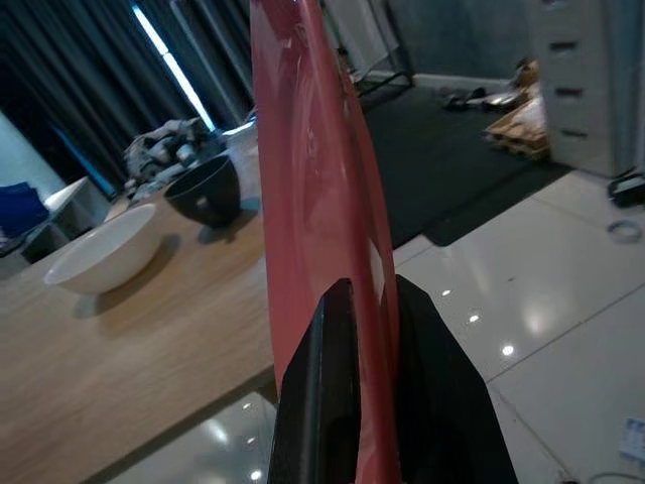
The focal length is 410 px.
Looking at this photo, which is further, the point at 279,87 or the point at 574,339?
the point at 574,339

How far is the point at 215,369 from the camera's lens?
0.878 ft

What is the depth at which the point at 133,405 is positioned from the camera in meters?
0.279

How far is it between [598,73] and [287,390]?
129.8 cm

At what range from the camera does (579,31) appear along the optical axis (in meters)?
1.034

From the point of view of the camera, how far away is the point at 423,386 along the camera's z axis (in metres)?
0.066

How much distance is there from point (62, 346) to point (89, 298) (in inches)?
3.11

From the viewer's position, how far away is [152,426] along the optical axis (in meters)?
0.255

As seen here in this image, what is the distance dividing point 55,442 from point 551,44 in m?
1.366

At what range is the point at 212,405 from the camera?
24.7cm

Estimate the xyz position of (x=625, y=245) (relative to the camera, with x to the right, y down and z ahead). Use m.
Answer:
(0.749, 0.019, 1.011)

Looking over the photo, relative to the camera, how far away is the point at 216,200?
44.3cm

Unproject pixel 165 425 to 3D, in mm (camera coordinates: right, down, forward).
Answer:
(-97, 115, 250)

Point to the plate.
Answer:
(307, 193)

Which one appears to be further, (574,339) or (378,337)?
(574,339)

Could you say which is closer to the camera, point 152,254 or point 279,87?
point 279,87

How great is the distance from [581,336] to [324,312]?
1.010 metres

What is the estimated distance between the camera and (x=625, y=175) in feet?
3.831
